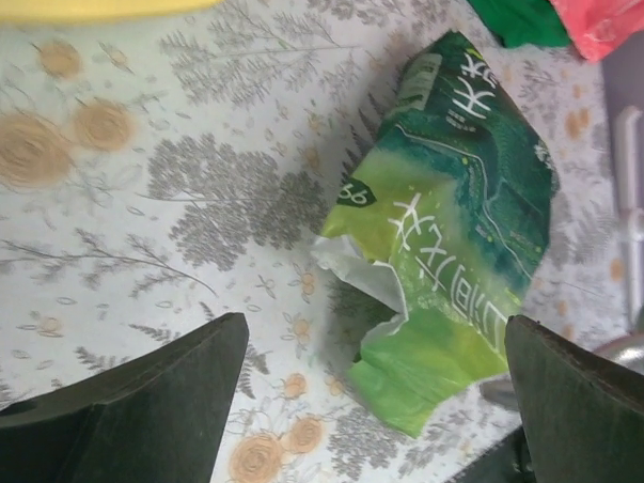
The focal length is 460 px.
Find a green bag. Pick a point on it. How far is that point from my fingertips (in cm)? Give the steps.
Where the fingertips would meet: pixel (375, 318), depth ≈ 14.9 cm
Green bag: pixel (435, 238), depth ≈ 33.4 cm
Ahead = object depth − fingertip depth = 33.4 − 14.9 = 18.5 cm
Right of the fingertips ≈ 4.0 cm
Down from the fingertips ≈ -3.4 cm
Straight-line distance = √(ahead² + right² + down²) = √(18.5² + 4.0² + (-3.4)²) = 19.2 cm
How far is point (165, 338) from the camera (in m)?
0.285
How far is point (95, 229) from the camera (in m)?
0.261
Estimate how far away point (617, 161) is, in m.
0.719
